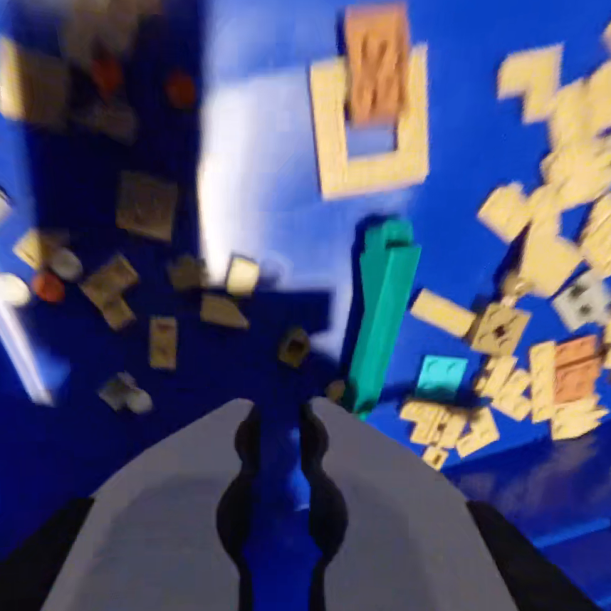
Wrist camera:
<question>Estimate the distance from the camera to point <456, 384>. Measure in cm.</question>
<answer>The z-distance from the camera to point <456, 384> is 20.9cm.</answer>
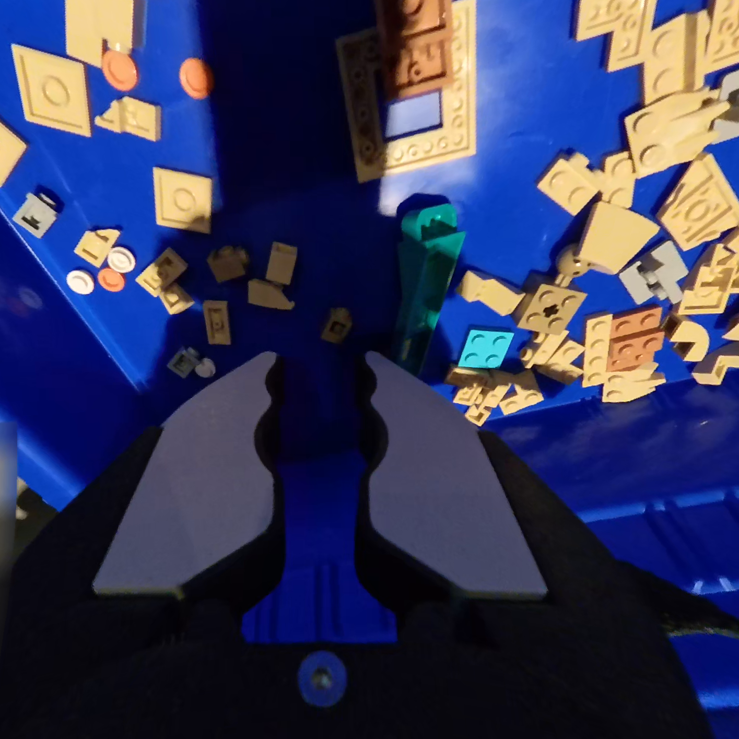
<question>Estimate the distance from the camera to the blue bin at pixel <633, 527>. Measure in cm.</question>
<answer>The z-distance from the camera to the blue bin at pixel <633, 527> is 14.7cm.</answer>
